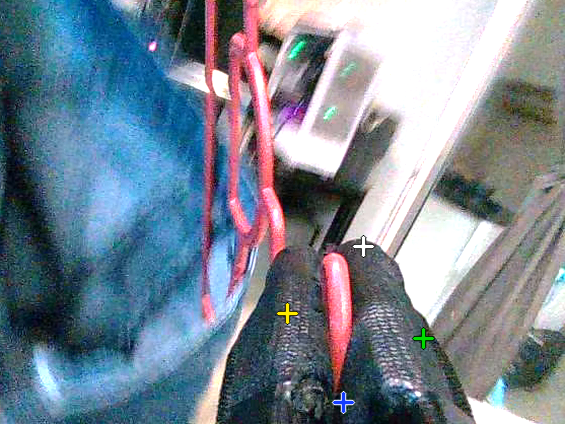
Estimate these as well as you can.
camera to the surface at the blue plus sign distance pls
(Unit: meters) 0.063 m or so.
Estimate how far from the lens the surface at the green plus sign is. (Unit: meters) I'd estimate 0.065 m.
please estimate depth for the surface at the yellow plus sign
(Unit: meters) Maybe 0.067 m.
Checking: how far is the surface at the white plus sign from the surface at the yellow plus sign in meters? Around 0.028 m.
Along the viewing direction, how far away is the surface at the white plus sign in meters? Looks like 0.087 m.
